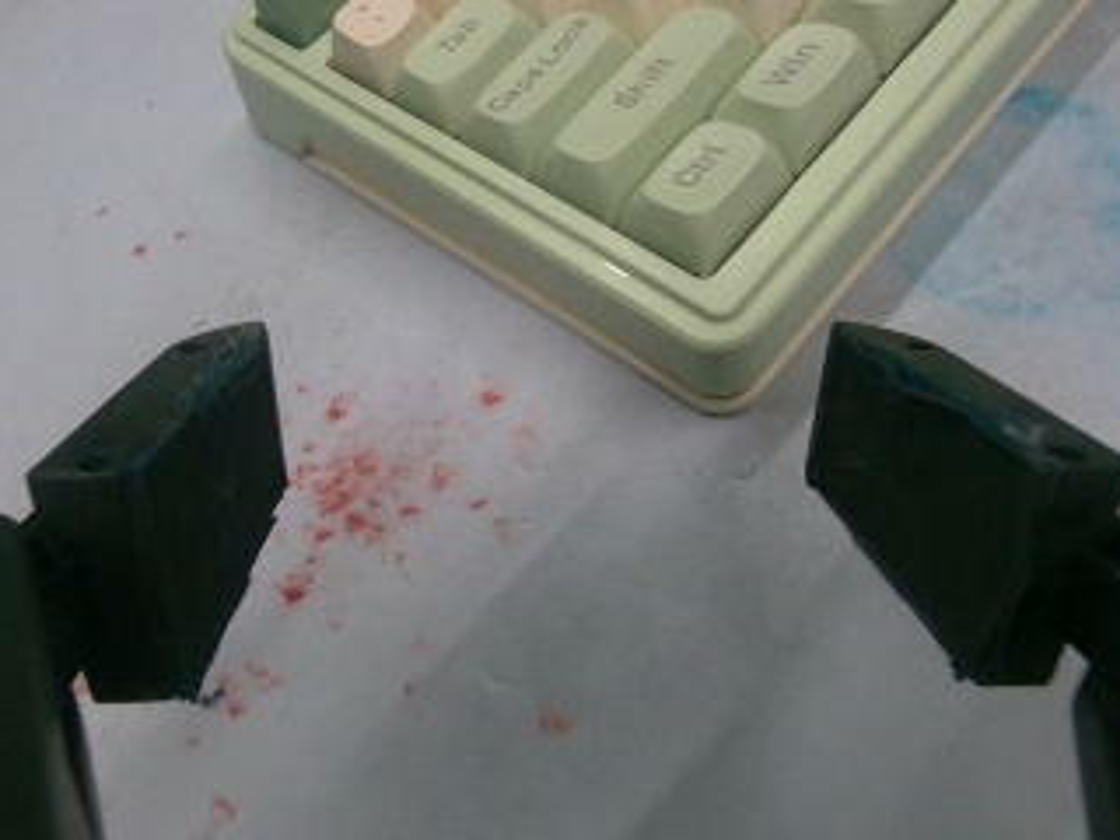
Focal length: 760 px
Prompt: I need the width of the Ctrl key at pixel x=712, y=190. Use cm.
Response: 2.2cm

Prompt: What distance separates the keyboard at pixel x=670, y=159 from the camera? Use cm.
Response: 11.8cm

